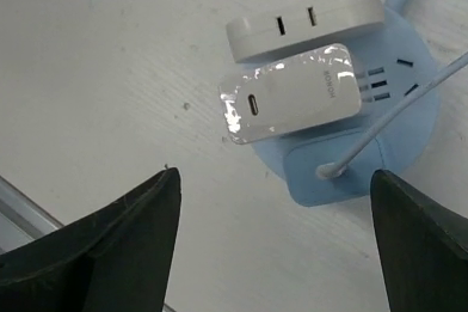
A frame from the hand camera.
Prompt: In pixel coordinates where y counts downward from the top row, which of the blue socket or the flat white adapter has the larger y value? Answer in JSON.
Response: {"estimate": "the blue socket"}

Prompt: If the image were rotated 180 degrees, which side would the blue socket be on, left or right? Answer in JSON.
Response: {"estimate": "left"}

Prompt: If a bug swapped left and right in a detector, which object would it wrongly call the right one, the flat white adapter or the blue socket? Answer in JSON.
Response: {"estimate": "the flat white adapter"}

